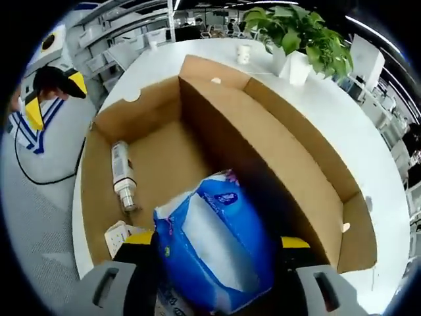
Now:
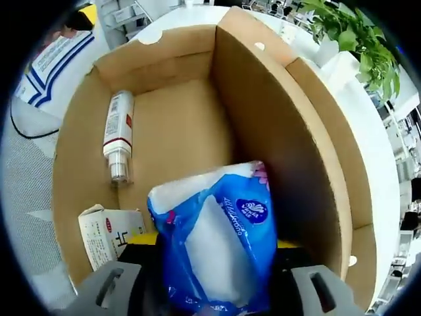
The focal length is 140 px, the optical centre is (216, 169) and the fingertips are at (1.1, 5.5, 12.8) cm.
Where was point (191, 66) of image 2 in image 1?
[166, 111]
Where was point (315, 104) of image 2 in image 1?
[274, 113]
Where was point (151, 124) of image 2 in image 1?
[148, 164]
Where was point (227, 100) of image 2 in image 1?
[200, 130]
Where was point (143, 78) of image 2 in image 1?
[132, 129]
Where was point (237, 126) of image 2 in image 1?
[211, 148]
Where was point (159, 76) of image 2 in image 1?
[144, 125]
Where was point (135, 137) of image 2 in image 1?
[136, 176]
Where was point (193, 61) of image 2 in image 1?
[167, 107]
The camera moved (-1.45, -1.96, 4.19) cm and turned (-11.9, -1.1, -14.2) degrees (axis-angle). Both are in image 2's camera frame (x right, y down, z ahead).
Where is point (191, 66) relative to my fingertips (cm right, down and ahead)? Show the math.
In image 1: (166, 111)
Lens distortion: too large to triangulate
Estimated depth ≈ 14.3 cm
Right of the camera ≈ -3.3 cm
Down from the camera ≈ -13.5 cm
From the fingertips = (right, down, depth) − fingertips = (-3.3, -13.5, 14.3) − (1.1, 5.5, 12.8) = (-4.4, -19.0, 1.5) cm
Would closing now pinch that exact spot? no
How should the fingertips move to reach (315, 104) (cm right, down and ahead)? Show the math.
In image 1: (274, 113)
Lens distortion: too large to triangulate
Estimated depth ≈ 15.6 cm
Right of the camera ≈ 15.2 cm
Down from the camera ≈ -10.0 cm
From the fingertips = (right, down, depth) − fingertips = (15.2, -10.0, 15.6) − (1.1, 5.5, 12.8) = (14.1, -15.5, 2.8) cm
Would closing now pinch that exact spot? no
